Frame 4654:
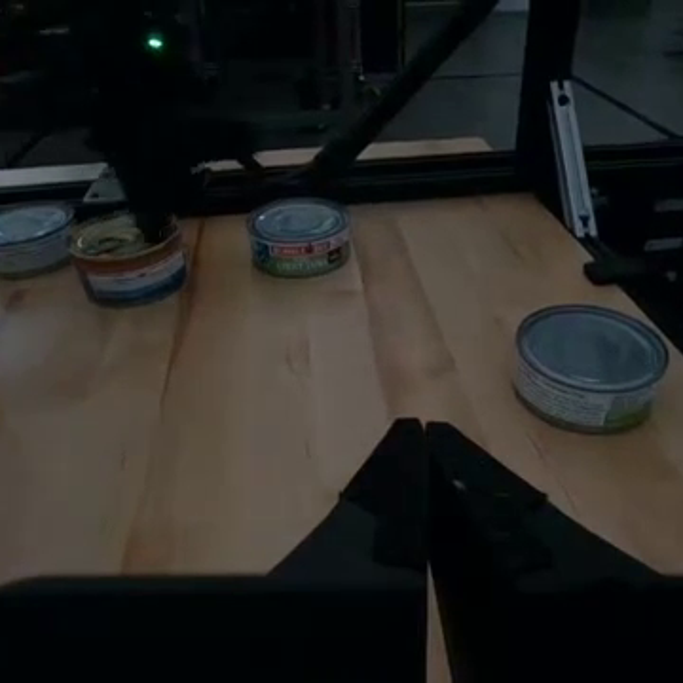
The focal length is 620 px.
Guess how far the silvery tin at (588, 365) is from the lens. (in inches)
13.5
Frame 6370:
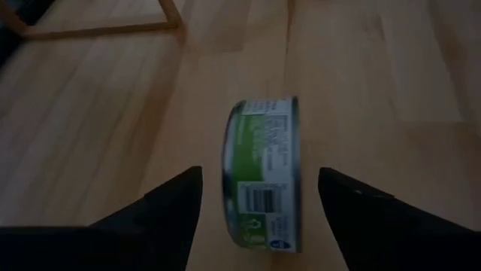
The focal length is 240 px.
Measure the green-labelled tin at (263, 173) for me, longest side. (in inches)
2.7
